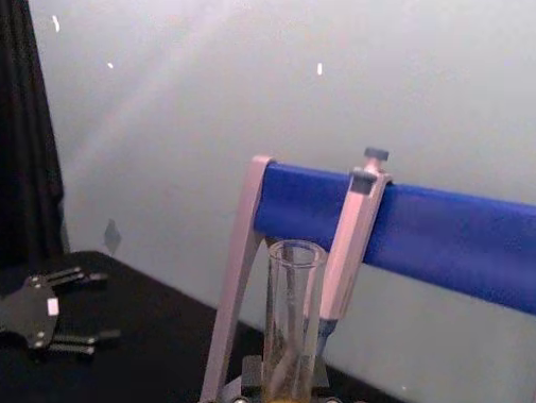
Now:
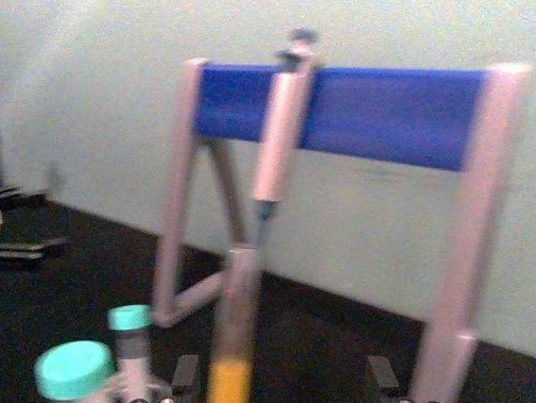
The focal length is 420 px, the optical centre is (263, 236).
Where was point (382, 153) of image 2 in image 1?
[457, 283]
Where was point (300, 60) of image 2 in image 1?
[372, 181]
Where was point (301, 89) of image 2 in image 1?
[371, 209]
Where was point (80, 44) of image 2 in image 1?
[148, 117]
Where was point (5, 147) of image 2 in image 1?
[70, 201]
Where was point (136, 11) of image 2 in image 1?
[204, 93]
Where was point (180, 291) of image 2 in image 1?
[229, 376]
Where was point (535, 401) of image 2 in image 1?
out of view
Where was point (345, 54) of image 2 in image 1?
[414, 155]
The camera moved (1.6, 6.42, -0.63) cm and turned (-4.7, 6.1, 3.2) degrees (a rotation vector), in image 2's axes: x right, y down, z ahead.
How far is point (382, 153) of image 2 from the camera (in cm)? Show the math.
Same point in image 1: (457, 283)
Lens distortion: small
Without the rotation = (457, 283) rotated by (4.7, -6.1, -3.2) degrees = (406, 238)
Parallax in y = 238 - 153 = 85 px
Pixels from centre = 238 - 236 = 2 px
Depth = (focal length * move down - pixels from centre * move ahead) / parallax = (420 * 6.42 - 2 * (-0.63)) / 85 = (2696.4 - (-1.26)) / 85 = 2697.66 / 85 = 31.7 cm
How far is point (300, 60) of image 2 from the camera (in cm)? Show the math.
Same point in image 1: (372, 181)
Lens distortion: small
Without the rotation = (372, 181) rotated by (4.7, -6.1, -3.2) degrees = (322, 142)
Parallax in y = 142 - 60 = 82 px
Pixels from centre = 142 - 236 = -94 px
Depth = (focal length * move down - pixels from centre * move ahead) / parallax = (420 * 6.42 - (-94) * (-0.63)) / 82 = (2696.4 - 59.22) / 82 = 2637.18 / 82 = 32.2 cm
